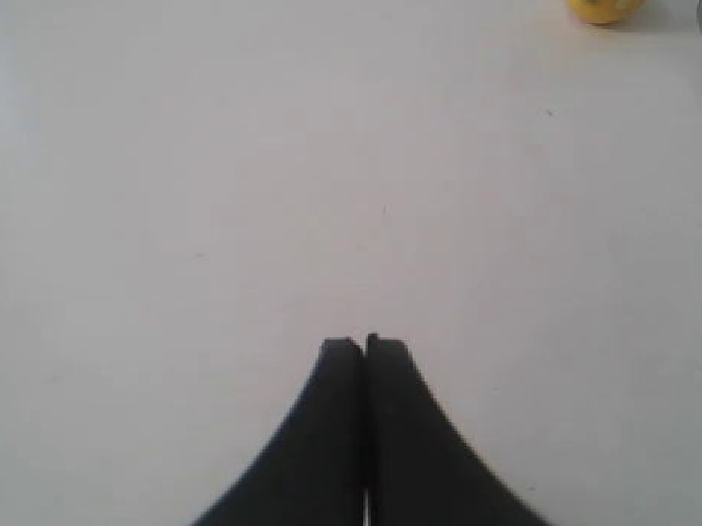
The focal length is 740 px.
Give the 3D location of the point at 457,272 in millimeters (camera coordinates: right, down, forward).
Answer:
(46, 4, 322)

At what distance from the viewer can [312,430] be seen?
0.090m

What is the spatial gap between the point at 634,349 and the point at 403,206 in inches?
4.73

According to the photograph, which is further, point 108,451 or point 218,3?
point 218,3

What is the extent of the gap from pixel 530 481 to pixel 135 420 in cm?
13.7

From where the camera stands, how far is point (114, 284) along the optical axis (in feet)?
1.045

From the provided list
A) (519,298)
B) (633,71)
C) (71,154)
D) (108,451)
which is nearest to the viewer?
(108,451)

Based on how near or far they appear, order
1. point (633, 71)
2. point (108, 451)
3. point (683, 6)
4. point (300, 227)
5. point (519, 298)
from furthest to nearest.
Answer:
point (683, 6)
point (633, 71)
point (300, 227)
point (519, 298)
point (108, 451)

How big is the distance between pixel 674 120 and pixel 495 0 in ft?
0.546

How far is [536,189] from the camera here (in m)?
0.362

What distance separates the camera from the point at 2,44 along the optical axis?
47.0 cm

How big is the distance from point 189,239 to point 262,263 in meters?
0.038

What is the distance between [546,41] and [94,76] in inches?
11.12

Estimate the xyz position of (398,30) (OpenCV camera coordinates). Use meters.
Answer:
(0.031, -0.153, 0.479)

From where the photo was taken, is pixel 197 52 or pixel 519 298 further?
pixel 197 52

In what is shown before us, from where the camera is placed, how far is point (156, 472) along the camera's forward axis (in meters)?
0.257

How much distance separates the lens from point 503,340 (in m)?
0.295

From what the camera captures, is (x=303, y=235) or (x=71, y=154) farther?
(x=71, y=154)

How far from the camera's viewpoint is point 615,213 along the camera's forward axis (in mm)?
349

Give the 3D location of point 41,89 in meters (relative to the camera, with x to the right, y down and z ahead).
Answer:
(-0.180, -0.101, 0.431)

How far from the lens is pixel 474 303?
310 mm

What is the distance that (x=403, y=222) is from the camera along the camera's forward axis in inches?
13.57

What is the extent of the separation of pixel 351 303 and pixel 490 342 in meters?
0.058
